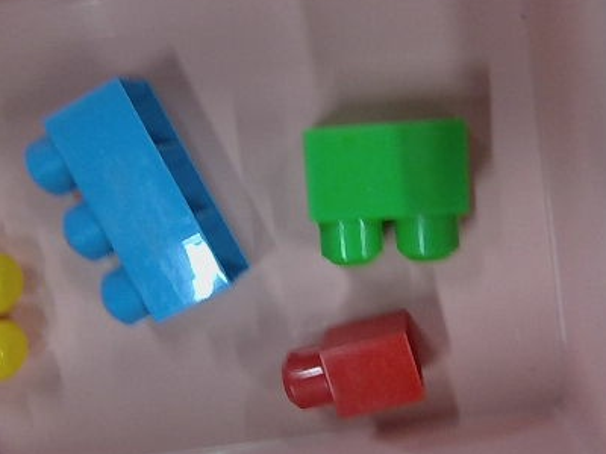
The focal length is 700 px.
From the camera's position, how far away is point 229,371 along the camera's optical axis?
32.9 centimetres

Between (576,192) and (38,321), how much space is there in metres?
0.246

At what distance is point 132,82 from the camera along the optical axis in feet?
0.967

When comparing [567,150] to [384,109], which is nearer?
[567,150]

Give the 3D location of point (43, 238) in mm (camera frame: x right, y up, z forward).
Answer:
(-119, -5, 328)

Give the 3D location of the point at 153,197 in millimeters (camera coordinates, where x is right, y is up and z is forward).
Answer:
(-60, 12, 289)

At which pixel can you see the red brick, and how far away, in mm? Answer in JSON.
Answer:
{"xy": [356, 366], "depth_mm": 292}

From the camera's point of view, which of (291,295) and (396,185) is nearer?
(396,185)

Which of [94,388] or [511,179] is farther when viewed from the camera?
[94,388]

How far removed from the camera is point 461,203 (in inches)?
10.70

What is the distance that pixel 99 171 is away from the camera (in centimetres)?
29.0

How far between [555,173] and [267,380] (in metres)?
0.158

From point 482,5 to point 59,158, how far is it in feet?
0.603

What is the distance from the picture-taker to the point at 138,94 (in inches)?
11.55

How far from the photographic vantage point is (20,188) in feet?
1.063

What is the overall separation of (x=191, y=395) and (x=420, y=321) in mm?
113

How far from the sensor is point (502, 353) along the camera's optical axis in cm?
31.2

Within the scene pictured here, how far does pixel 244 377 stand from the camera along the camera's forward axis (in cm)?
32.9
